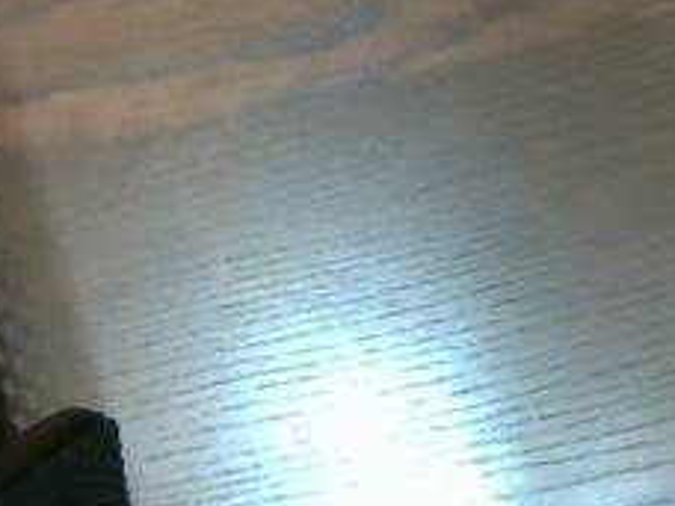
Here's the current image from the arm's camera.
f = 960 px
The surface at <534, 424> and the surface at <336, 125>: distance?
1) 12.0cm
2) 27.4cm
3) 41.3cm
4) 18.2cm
1
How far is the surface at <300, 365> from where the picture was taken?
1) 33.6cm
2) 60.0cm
1
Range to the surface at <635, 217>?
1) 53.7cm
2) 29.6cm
2
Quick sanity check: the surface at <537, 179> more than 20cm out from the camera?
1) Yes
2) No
1
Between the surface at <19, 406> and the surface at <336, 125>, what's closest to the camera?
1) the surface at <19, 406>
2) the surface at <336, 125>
2
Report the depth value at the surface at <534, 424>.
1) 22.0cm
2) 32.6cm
2
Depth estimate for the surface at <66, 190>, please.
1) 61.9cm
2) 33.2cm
2
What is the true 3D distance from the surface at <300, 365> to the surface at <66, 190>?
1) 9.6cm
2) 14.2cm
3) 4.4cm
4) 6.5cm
1
